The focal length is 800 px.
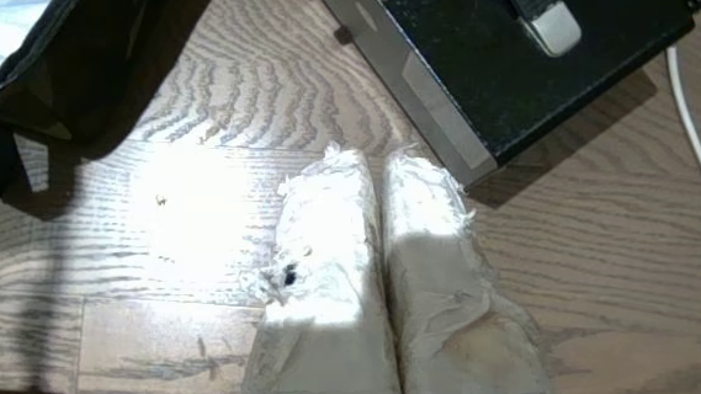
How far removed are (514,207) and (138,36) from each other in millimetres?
335

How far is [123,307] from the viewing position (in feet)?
2.10

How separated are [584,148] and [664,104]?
0.255 feet

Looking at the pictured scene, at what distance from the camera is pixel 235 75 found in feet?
2.18

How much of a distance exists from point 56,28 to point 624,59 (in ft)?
1.19

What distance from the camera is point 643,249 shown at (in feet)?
2.22

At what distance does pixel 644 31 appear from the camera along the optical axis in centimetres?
52.6

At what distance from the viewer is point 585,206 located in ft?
2.21

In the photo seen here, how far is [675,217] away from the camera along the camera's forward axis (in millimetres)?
680

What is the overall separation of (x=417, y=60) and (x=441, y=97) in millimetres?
30

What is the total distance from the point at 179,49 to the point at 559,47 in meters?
0.32

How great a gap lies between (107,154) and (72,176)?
0.04 m

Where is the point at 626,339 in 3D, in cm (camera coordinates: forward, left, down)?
(67.5, -23.1, 12.0)

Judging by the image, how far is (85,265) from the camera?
64.2cm

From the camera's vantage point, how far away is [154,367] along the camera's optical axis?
2.089ft

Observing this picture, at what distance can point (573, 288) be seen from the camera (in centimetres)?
67.2

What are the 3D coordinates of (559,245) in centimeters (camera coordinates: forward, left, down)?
(67.2, -17.4, 4.1)

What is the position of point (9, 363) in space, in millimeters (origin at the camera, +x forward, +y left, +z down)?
(627, 279, 136)
